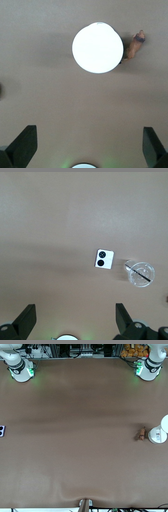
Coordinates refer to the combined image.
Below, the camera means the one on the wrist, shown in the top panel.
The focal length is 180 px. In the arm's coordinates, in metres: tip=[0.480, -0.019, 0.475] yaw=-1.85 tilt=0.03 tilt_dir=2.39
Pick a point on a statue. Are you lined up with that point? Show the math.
Statue: at (135, 45)
Where the gripper would land: (100, 71)
Error right in the picture ≈ 0.114 m
Error up in the picture ≈ 0.087 m
Picture right, in the arm's axes = (cos(yaw), sin(yaw)) = (cos(-1.85), sin(-1.85)) = (-0.276, -0.961)
Picture up, in the arm's axes = (-sin(yaw), cos(yaw)) = (0.961, -0.276)
Move = error right * picture right + error up * picture up = 0.114 * (-0.276, -0.961) + 0.087 * (0.961, -0.276) = (0.052, -0.134) m
New position = tip + move = (0.480, -0.019) + (0.052, -0.134) = (0.532, -0.153) m
Length of the move = sqrt(0.052^2 + (-0.134)^2) = 0.144 m
Lined up (within 0.02 m)? 0.144 >= 0.02, so no
